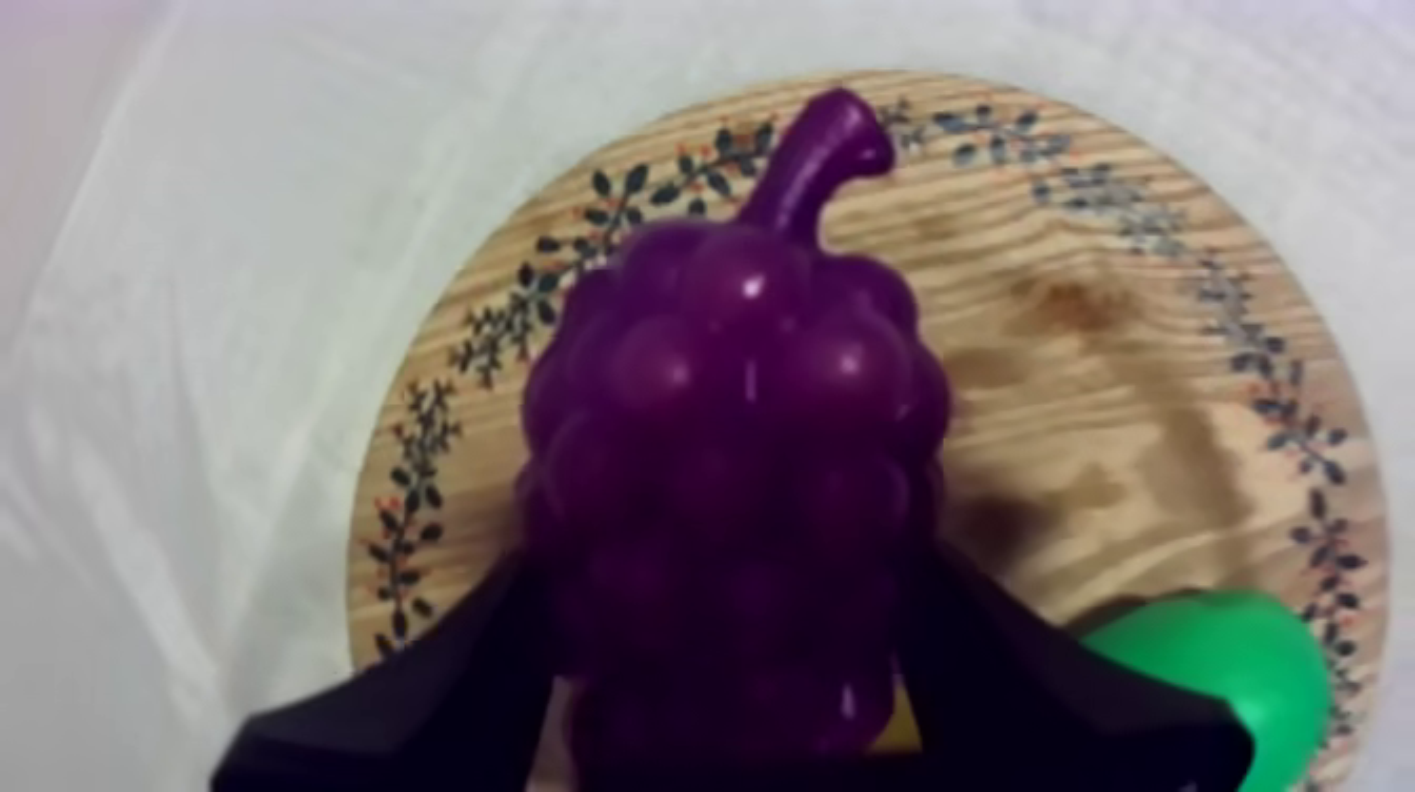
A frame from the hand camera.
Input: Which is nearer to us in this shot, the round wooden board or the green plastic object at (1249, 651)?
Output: The green plastic object is in front.
